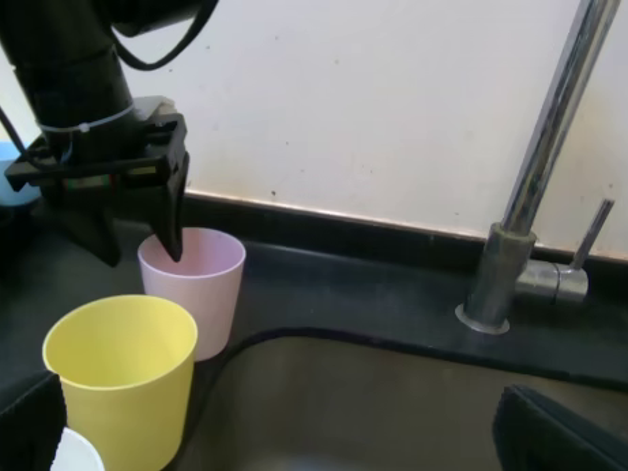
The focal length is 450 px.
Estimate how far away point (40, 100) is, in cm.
22.9
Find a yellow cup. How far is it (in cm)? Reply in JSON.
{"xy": [120, 342], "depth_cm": 26.2}
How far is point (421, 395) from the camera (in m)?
0.34
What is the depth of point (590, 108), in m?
0.43
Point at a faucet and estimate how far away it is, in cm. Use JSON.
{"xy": [511, 274], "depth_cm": 38.0}
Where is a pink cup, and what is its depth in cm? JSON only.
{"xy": [196, 281], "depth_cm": 29.3}
